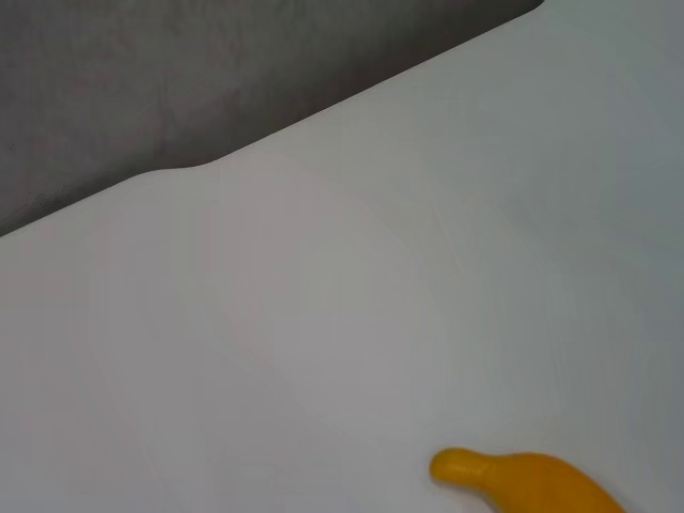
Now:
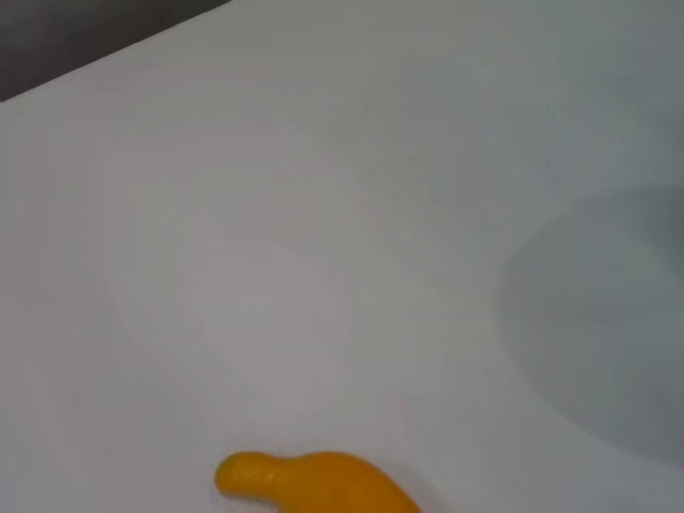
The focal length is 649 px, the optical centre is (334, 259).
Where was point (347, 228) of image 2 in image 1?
[535, 265]
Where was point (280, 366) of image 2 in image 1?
[481, 381]
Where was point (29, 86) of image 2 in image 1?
[249, 140]
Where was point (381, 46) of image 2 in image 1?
[559, 105]
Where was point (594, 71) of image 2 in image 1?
out of view
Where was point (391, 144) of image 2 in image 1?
[573, 193]
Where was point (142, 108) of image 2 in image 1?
[348, 159]
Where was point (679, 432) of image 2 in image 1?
out of view
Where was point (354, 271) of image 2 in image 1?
[544, 304]
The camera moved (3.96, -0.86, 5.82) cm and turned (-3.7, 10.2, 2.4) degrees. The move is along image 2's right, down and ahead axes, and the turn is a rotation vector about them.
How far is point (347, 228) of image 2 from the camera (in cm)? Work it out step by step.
In image 1: (535, 265)
Lens distortion: small
Without the rotation = (535, 265) rotated by (3.7, -10.2, -2.4) degrees = (413, 218)
Shift in x = 413 − 347 = 66 px
Pixels from centre = 413 − 334 = 79 px
Depth = (focal length × move right − pixels from centre × move ahead) ÷ shift = (649 × 3.96 − 79 × 5.82) ÷ 66 = (2570.04 − 459.78) ÷ 66 = 2110.26 ÷ 66 = 32.0 cm
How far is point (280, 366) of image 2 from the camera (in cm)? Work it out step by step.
In image 1: (481, 381)
Lens distortion: small
Without the rotation = (481, 381) rotated by (3.7, -10.2, -2.4) degrees = (366, 332)
Shift in x = 366 − 280 = 86 px
Pixels from centre = 366 − 334 = 32 px
Depth = (focal length × move right − pixels from centre × move ahead) ÷ shift = (649 × 3.96 − 32 × 5.82) ÷ 86 = (2570.04 − 186.24) ÷ 86 = 2383.8 ÷ 86 = 27.7 cm
